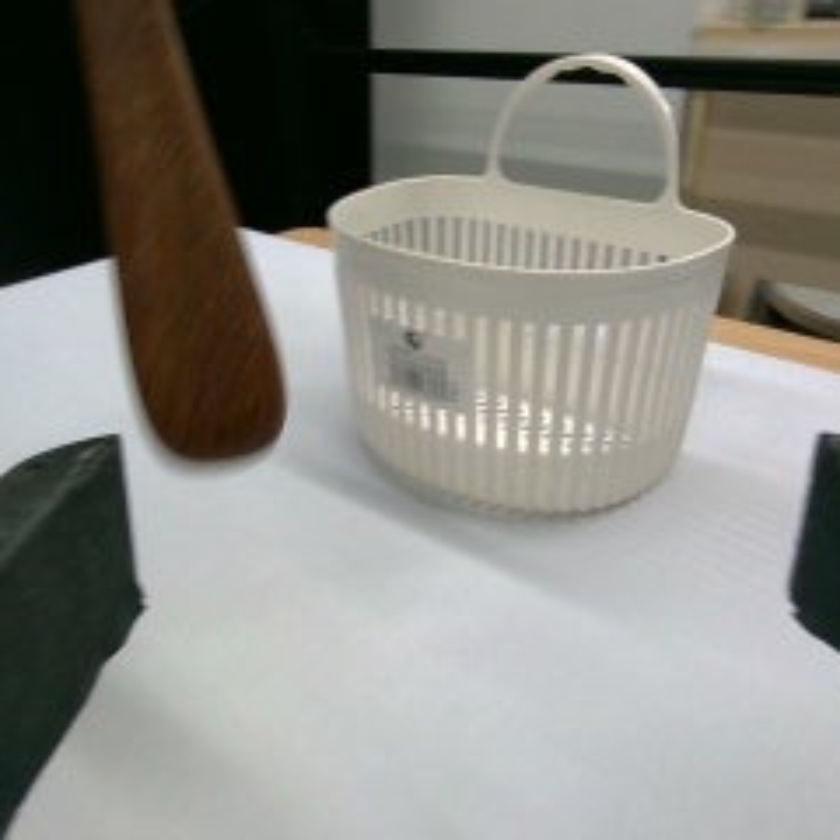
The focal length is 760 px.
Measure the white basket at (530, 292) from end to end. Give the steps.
Real span: about 15.7 cm
Endpoints: (359, 401), (710, 217)
Apparent span = sqrt((710 - 359)^2 + (401 - 217)^2) = 396 px
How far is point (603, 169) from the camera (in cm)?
148.6
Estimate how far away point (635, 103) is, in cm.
139.4
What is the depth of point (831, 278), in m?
1.337
